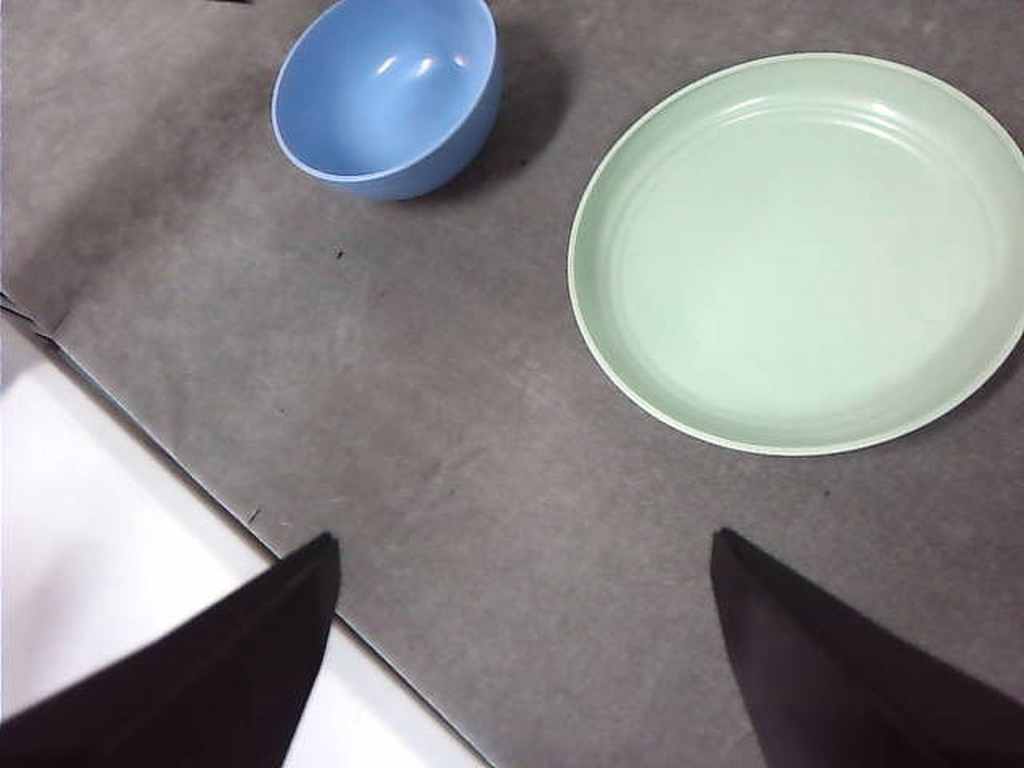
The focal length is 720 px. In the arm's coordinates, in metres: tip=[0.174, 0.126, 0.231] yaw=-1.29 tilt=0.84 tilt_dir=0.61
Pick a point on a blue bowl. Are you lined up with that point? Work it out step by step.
Blue bowl: at (388, 93)
Spot straight below the gripper: (693, 642)
Offset right in the image ≈ -0.159 m
Offset up in the image ≈ 0.329 m
Image right, in the arm's axes = (cos(yaw), sin(yaw)) = (cos(-1.29), sin(-1.29)) = (0.277, -0.961)
Image up, in the arm's axes = (-sin(yaw), cos(yaw)) = (0.961, 0.277)
Move = offset right * image right + offset up * image up = -0.159 * (0.277, -0.961) + 0.329 * (0.961, 0.277) = (0.272, 0.244) m
Target = tip + move = (0.174, 0.126) + (0.272, 0.244) = (0.446, 0.370) m
Distance to move = sqrt(0.272^2 + 0.244^2) = 0.365 m
Lined up (within 0.02 m)? 0.365 >= 0.02, so no
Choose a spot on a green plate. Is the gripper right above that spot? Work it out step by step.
Green plate: at (800, 247)
Spot straight below the gripper: (693, 642)
Offset right in the image ≈ 0.067 m
Offset up in the image ≈ 0.177 m
Image right, in the arm's axes = (cos(yaw), sin(yaw)) = (cos(-1.29), sin(-1.29)) = (0.277, -0.961)
Image up, in the arm's axes = (-sin(yaw), cos(yaw)) = (0.961, 0.277)
Move = offset right * image right + offset up * image up = 0.067 * (0.277, -0.961) + 0.177 * (0.961, 0.277) = (0.189, -0.015) m
Target = tip + move = (0.174, 0.126) + (0.189, -0.015) = (0.363, 0.111) m
Distance to move = sqrt(0.189^2 + (-0.015)^2) = 0.190 m
Lined up (within 0.02 m)? 0.190 >= 0.02, so no
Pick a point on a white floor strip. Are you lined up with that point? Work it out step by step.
White floor strip: at (114, 592)
Spot straight below the gripper: (693, 642)
Offset right in the image ≈ -0.314 m
Offset up in the image ≈ 0.030 m
Image right, in the arm's axes = (cos(yaw), sin(yaw)) = (cos(-1.29), sin(-1.29)) = (0.277, -0.961)
Image up, in the arm's axes = (-sin(yaw), cos(yaw)) = (0.961, 0.277)
Move = offset right * image right + offset up * image up = -0.314 * (0.277, -0.961) + 0.030 * (0.961, 0.277) = (-0.058, 0.310) m
Target = tip + move = (0.174, 0.126) + (-0.058, 0.310) = (0.116, 0.436) m
Distance to move = sqrt((-0.058)^2 + 0.310^2) = 0.315 m
Lined up (within 0.02 m)? 0.315 >= 0.02, so no
